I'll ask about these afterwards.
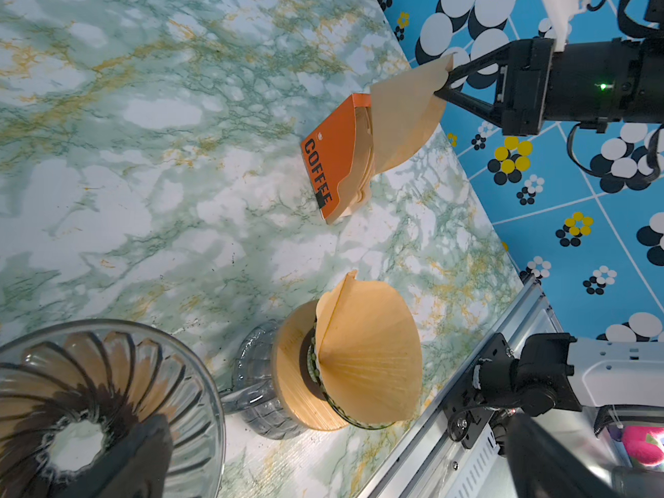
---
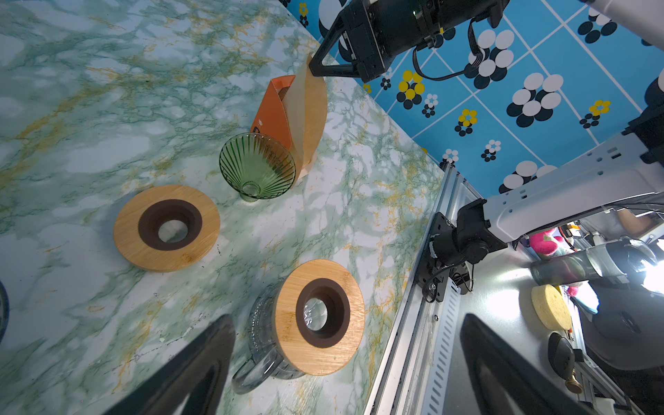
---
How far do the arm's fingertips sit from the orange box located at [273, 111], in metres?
0.319

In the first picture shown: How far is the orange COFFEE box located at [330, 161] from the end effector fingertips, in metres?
0.384

